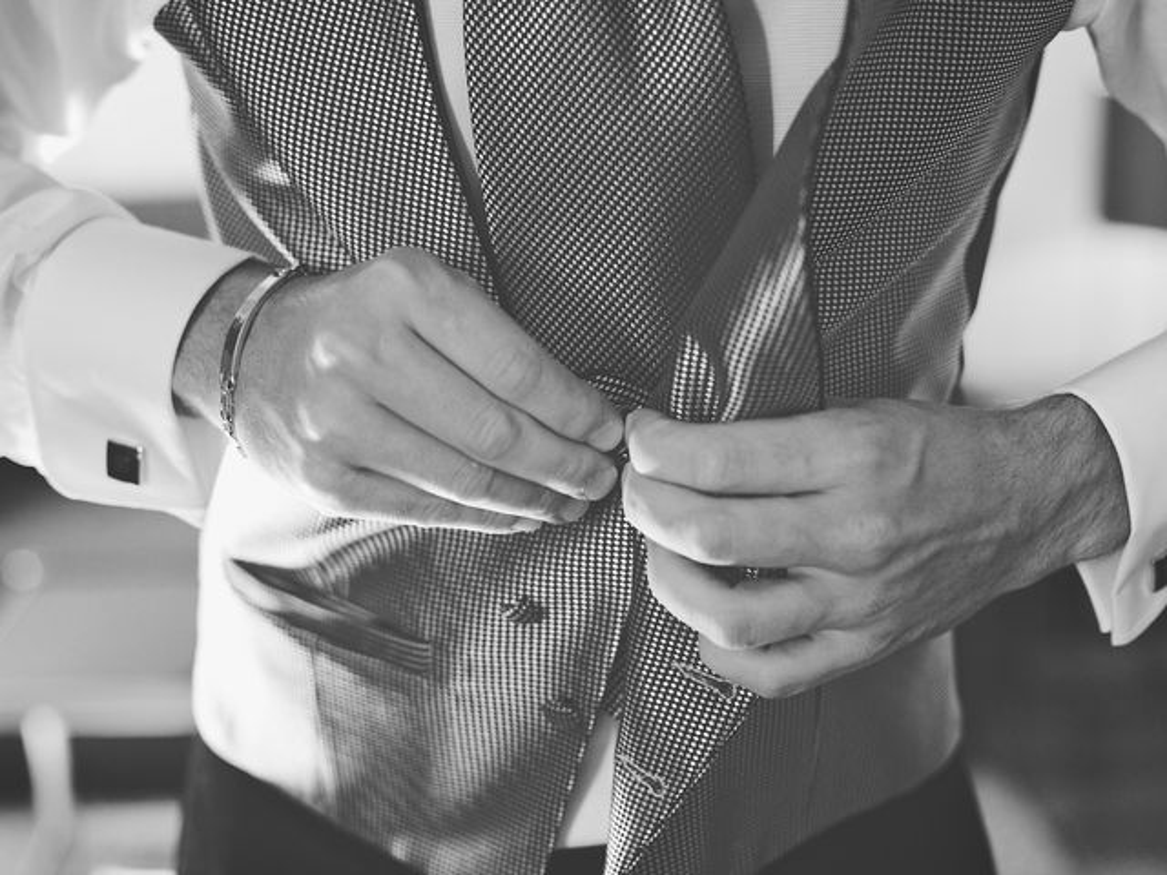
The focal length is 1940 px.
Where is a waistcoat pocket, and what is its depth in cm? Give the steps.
Pixel: (329, 617)
Endpoints: (230, 575), (431, 664)
Apparent size = sqrt((431 - 230)^2 + (664 - 575)^2) = 220 px
True size: about 8.5 cm
Distance = focal length * true size / apparent size = 1940 * 8.5 / 220 = 75.0 cm
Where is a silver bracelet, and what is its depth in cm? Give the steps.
Pixel: (239, 341)
Endpoints: (223, 429), (278, 270)
Apparent size = sqrt((278 - 223)^2 + (429 - 270)^2) = 168 px
True size: about 6.1 cm
Distance = focal length * true size / apparent size = 1940 * 6.1 / 168 = 70.4 cm
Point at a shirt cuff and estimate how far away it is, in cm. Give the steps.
Pixel: (121, 365)
Endpoints: (113, 219), (124, 504)
Apparent size = sqrt((124 - 113)^2 + (504 - 219)^2) = 285 px
True size: about 11.1 cm
Distance = focal length * true size / apparent size = 1940 * 11.1 / 285 = 75.6 cm
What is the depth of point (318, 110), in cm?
67.3
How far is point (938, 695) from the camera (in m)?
0.805
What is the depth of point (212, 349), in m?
0.730
